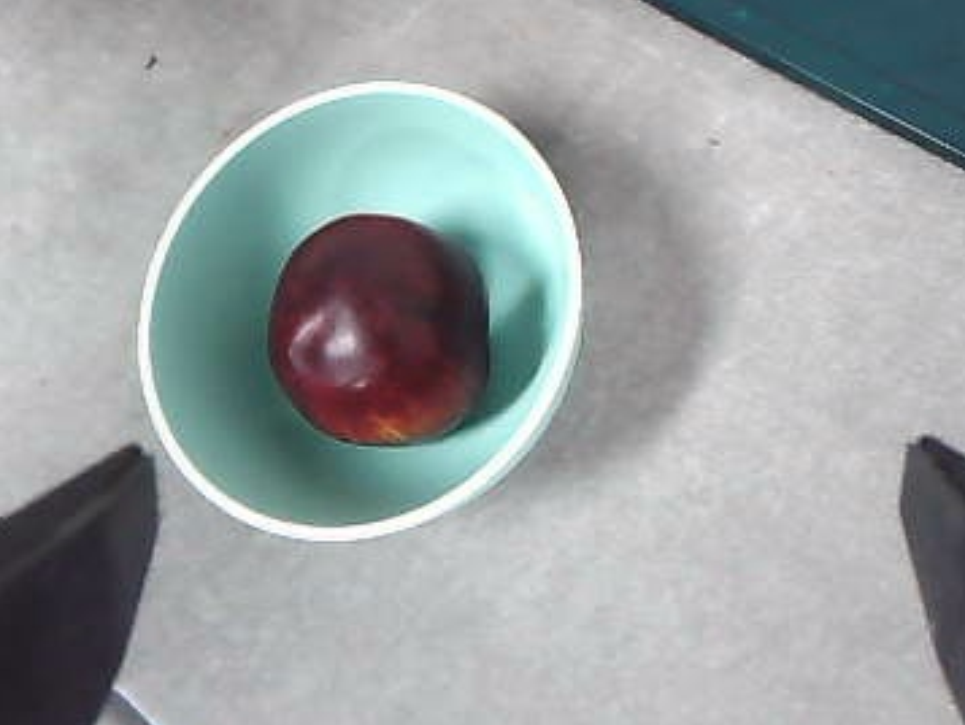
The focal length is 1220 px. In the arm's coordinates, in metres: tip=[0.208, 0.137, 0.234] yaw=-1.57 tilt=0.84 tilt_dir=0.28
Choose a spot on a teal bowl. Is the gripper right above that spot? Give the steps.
Teal bowl: pixel (225, 217)
Going straight down, the gripper lands at: (777, 644)
Gap right in the image ≈ -0.137 m
Gap up in the image ≈ 0.108 m
Image right, in the arm's axes = (cos(yaw), sin(yaw)) = (cos(-1.57), sin(-1.57)) = (0.001, -1.000)
Image up, in the arm's axes = (-sin(yaw), cos(yaw)) = (1.000, 0.001)
Move = gap right * image right + gap up * image up = -0.137 * (0.001, -1.000) + 0.108 * (1.000, 0.001) = (0.108, 0.137) m
New position = tip + move = (0.208, 0.137) + (0.108, 0.137) = (0.316, 0.274) m
Distance to move = sqrt(0.108^2 + 0.137^2) = 0.174 m
Lined up (within 0.02 m)? 0.174 >= 0.02, so no
